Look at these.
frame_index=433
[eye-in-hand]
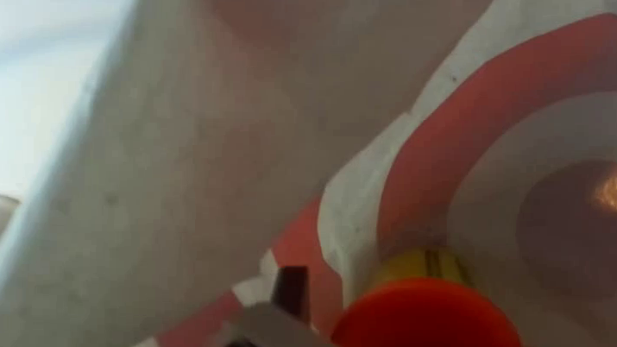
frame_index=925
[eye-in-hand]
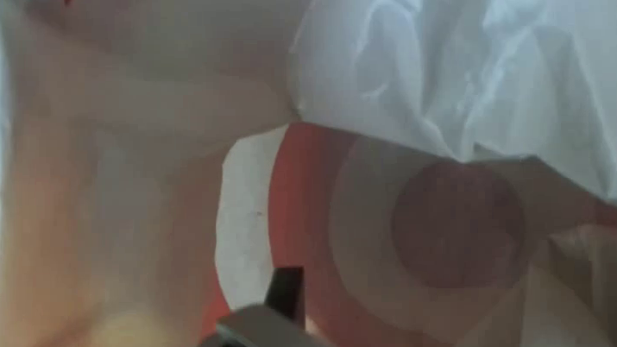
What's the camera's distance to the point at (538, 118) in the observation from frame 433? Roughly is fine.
187mm.
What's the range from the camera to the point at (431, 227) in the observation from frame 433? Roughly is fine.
200mm.
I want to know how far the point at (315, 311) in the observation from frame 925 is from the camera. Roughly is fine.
232mm.
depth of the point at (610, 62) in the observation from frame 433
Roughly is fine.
180mm.
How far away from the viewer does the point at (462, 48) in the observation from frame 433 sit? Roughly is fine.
183mm.
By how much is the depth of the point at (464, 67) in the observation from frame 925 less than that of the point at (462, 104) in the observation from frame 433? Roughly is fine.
33mm.
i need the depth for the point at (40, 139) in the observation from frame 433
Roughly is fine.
222mm.
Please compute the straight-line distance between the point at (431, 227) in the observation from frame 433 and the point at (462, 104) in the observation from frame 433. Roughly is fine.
40mm.
